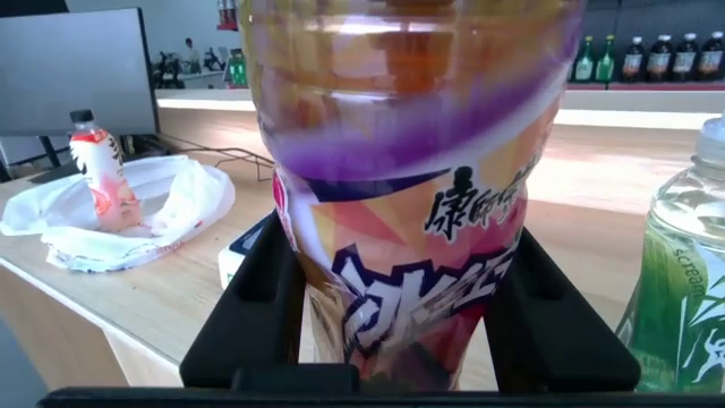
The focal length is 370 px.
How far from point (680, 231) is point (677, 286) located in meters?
0.04

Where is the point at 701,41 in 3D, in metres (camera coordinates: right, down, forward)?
(1.366, -0.654, 1.487)

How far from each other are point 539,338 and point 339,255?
42mm

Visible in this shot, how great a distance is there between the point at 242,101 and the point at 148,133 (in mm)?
308

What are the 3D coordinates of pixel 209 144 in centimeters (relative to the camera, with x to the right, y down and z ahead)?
(-41.3, -16.3, 101.1)

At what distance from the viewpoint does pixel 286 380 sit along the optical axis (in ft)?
0.20

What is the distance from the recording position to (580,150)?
540mm

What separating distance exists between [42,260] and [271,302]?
0.72 m

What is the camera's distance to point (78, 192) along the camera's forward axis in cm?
68.6

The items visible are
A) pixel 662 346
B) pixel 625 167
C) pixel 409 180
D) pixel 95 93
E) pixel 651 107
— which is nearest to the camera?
pixel 409 180

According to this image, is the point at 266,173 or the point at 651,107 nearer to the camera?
the point at 651,107

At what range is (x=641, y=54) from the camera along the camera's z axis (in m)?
1.50

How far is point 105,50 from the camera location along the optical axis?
876 mm

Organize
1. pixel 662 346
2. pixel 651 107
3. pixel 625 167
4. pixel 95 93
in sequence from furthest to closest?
pixel 95 93, pixel 625 167, pixel 651 107, pixel 662 346

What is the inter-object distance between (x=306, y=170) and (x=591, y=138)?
0.57 metres

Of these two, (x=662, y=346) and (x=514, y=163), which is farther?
(x=662, y=346)

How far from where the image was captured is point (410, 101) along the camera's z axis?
2.22 inches

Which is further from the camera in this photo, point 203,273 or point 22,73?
point 22,73

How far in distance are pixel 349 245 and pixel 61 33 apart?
1160 millimetres

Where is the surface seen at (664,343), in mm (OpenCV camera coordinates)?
(216, 99, 264)

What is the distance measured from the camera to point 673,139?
0.48 metres

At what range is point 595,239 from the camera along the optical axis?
0.50m

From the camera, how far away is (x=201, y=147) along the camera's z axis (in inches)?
40.33
